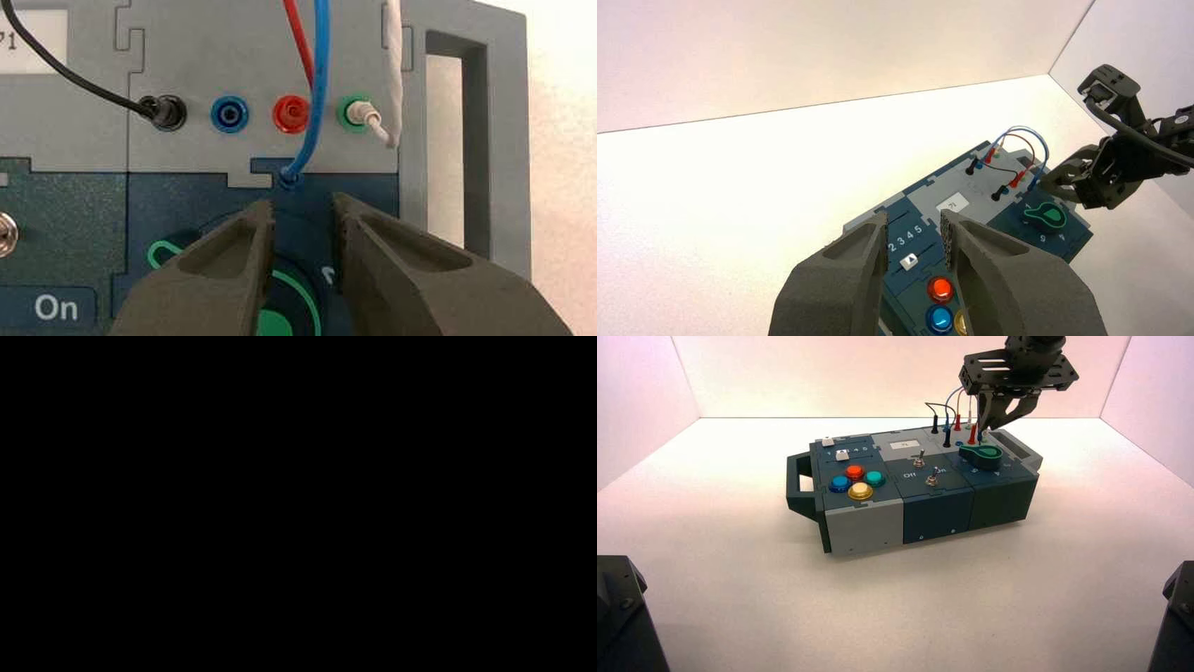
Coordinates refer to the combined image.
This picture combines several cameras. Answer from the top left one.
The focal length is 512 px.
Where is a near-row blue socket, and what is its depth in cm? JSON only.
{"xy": [229, 114], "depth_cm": 18.8}
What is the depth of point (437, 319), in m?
0.07
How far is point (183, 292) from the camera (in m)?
0.08
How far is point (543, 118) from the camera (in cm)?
27.0
